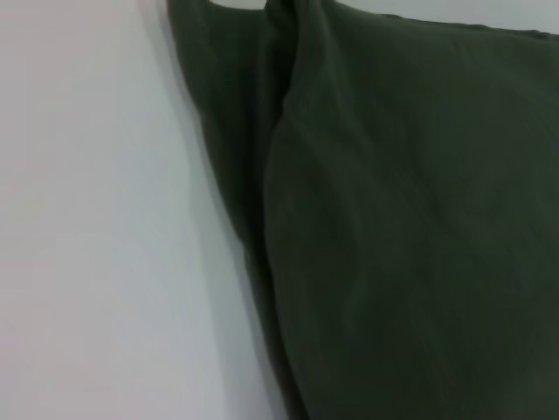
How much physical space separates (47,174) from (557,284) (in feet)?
0.80

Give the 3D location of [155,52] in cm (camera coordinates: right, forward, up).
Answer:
(-5.2, 23.7, 7.1)

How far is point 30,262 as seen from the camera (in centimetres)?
18.0

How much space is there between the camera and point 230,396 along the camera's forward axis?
190mm

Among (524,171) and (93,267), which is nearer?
(93,267)

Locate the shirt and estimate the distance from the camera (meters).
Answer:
(393, 227), 0.244 meters

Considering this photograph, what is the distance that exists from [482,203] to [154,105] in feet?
0.56

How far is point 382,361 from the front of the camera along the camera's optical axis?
21.4 cm

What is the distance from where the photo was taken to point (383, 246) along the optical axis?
23.6 cm

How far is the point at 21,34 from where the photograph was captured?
0.702ft

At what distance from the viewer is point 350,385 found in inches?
8.15

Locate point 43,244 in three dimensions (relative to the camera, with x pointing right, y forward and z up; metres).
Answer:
(-0.079, 0.184, -0.011)

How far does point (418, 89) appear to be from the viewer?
0.29 metres

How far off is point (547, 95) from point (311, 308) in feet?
0.76

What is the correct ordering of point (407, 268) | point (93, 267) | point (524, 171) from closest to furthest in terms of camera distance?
point (93, 267)
point (407, 268)
point (524, 171)

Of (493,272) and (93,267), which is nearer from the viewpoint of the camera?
(93,267)

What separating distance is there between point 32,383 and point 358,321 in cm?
12.0

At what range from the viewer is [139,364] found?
0.593 feet
